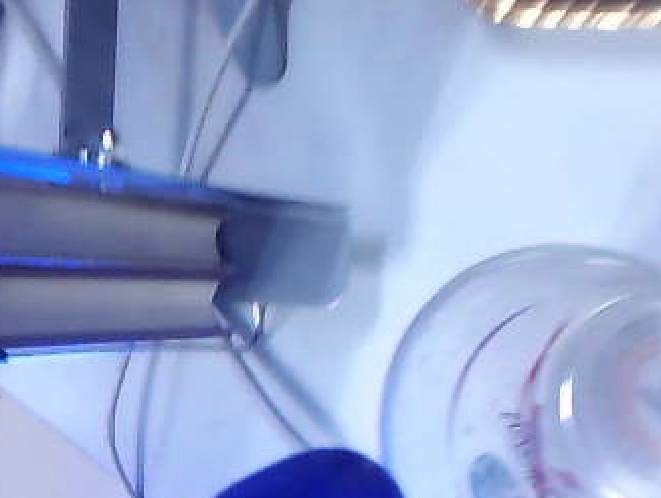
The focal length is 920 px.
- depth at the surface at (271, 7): 0.324 meters
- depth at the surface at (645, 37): 0.257 meters
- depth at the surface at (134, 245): 0.273 meters
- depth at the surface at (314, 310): 0.317 meters
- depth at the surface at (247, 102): 0.339 meters
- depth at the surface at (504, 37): 0.282 meters
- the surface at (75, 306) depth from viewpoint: 0.256 meters
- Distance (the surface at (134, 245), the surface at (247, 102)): 0.089 meters
